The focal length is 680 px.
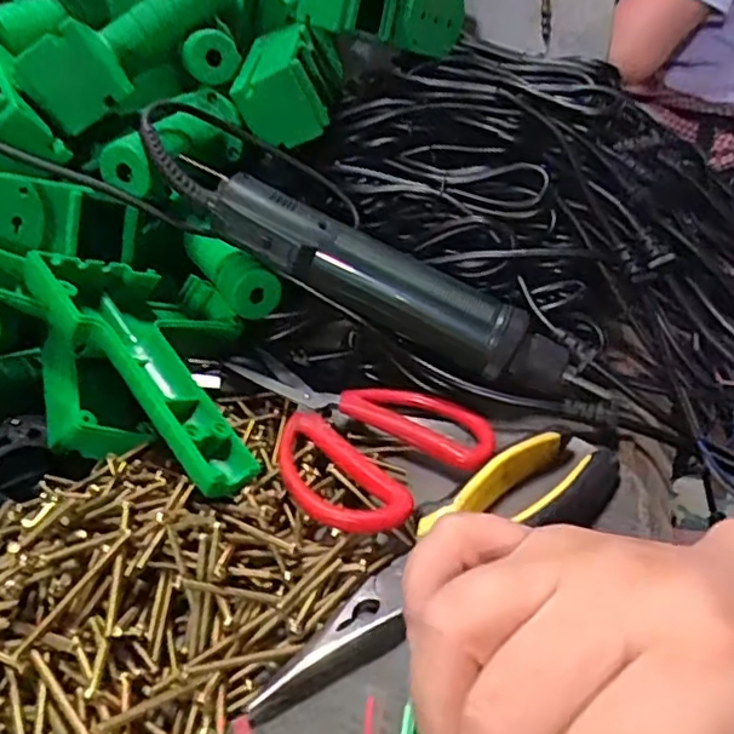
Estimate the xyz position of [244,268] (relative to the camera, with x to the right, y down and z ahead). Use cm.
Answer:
(-7.3, -5.9, 40.7)

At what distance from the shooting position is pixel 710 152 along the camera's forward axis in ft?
3.855

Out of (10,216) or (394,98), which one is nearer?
(10,216)

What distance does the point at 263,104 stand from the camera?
0.444 m

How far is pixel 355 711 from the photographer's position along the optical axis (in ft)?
0.793

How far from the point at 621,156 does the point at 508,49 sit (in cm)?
14.4

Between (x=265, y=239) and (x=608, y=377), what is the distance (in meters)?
0.206

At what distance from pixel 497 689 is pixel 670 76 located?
128.1cm

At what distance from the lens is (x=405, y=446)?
361 millimetres

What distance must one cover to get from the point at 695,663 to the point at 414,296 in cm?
26.0

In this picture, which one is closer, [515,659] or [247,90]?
[515,659]

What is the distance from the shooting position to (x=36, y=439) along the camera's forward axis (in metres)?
0.340

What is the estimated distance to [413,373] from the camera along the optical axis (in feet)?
1.283

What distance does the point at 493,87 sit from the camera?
43.6 centimetres

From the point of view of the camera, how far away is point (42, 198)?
0.377 metres

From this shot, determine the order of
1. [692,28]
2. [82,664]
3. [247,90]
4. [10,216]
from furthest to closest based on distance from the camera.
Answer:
[692,28]
[247,90]
[10,216]
[82,664]

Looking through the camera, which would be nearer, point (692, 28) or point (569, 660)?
point (569, 660)

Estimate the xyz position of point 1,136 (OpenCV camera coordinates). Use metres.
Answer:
(-0.207, -0.131, 0.389)

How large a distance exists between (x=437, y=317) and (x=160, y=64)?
30.7 centimetres

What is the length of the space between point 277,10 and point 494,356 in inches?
12.28

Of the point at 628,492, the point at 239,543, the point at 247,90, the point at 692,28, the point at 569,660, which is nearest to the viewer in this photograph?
the point at 569,660

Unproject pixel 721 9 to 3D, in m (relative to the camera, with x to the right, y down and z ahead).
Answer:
(0.596, -0.602, 1.150)

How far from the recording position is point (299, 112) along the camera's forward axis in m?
0.447
